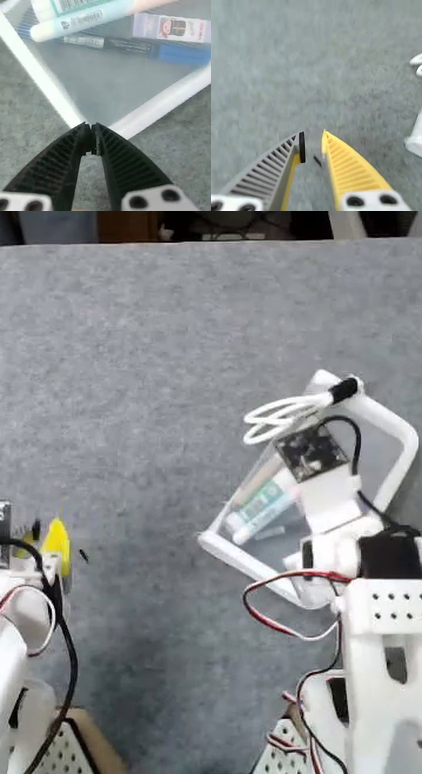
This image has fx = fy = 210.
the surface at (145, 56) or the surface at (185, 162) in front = surface at (145, 56)
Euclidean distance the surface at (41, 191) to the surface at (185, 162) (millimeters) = 142
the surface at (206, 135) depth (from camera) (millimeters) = 185
